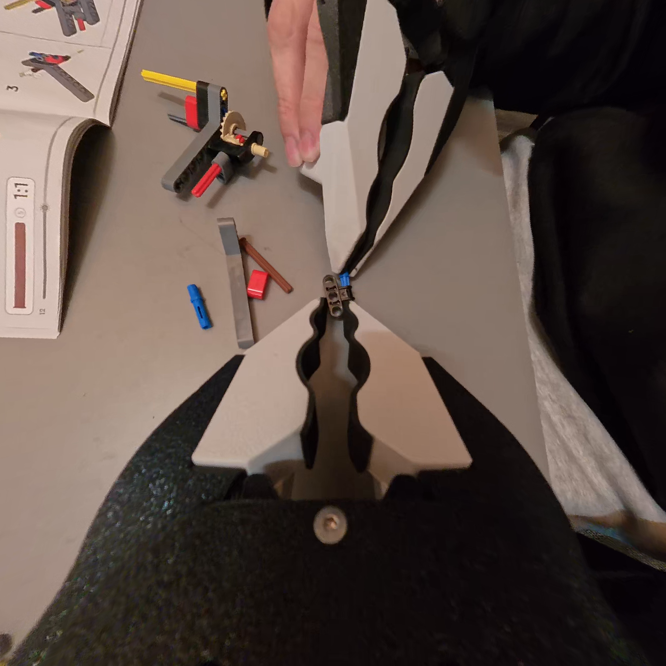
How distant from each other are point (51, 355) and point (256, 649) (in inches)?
6.18

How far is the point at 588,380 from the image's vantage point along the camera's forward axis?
206mm

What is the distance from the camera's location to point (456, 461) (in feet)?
0.212

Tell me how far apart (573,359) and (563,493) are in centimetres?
10.0

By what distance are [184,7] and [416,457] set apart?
0.320m

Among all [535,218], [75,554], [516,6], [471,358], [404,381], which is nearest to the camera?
[404,381]

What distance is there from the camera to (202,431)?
71 mm

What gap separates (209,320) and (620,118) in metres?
0.320

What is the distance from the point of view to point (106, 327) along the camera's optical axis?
13.8 centimetres

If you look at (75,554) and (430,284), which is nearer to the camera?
(75,554)

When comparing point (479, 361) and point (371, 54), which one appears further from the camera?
point (479, 361)

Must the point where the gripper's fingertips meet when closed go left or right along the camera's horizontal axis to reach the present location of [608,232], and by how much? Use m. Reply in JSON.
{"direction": "right", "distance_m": 0.183}

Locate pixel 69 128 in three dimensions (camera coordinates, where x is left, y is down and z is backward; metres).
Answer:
(0.132, -0.103, -0.140)

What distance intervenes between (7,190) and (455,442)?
213mm

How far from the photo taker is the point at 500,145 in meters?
0.303

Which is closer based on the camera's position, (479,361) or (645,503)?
(479,361)

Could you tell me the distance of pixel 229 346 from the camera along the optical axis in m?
0.144

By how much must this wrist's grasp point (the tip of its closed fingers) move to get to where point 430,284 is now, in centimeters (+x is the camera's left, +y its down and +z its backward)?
(-5.9, -1.5, -1.7)

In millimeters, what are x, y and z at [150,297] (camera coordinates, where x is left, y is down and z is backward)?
(95, -18, -145)

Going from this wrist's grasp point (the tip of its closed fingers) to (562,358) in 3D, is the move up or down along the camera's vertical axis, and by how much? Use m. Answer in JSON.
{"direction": "down", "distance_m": 0.035}

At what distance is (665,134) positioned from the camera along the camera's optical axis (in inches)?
7.13

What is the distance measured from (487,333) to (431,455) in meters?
0.125

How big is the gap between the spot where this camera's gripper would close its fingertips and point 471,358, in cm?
8.6

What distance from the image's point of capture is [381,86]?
112 millimetres

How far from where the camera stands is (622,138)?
19.6cm

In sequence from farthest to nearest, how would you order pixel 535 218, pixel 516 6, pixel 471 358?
1. pixel 535 218
2. pixel 516 6
3. pixel 471 358

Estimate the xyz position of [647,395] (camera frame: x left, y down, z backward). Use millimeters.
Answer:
(-196, 39, -174)
